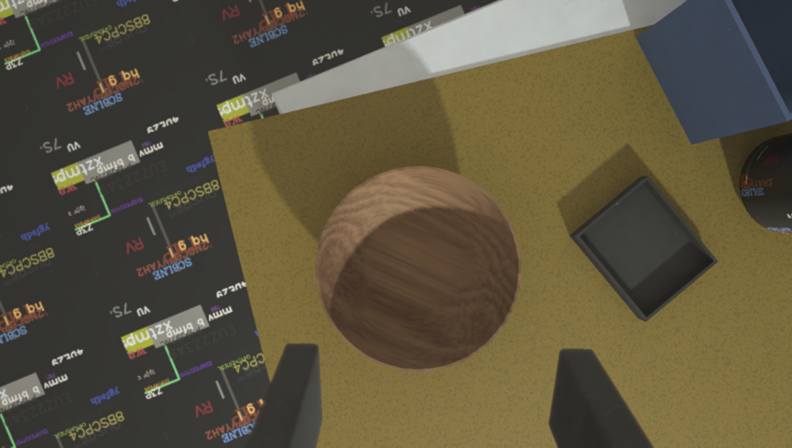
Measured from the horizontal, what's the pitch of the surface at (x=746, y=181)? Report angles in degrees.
90 deg

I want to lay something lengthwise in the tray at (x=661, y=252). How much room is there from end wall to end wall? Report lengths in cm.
7 centimetres

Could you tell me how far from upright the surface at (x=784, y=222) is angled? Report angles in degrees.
0 deg

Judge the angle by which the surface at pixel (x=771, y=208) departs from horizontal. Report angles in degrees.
90 deg

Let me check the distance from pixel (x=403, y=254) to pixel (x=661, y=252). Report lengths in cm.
17 centimetres

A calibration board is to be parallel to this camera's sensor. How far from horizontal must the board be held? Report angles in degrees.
1 deg

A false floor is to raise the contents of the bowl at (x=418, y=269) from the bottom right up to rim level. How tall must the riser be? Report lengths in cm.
4 centimetres

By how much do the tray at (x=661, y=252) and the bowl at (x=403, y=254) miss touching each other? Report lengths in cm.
5 centimetres

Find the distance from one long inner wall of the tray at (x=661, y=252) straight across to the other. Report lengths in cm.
6 centimetres

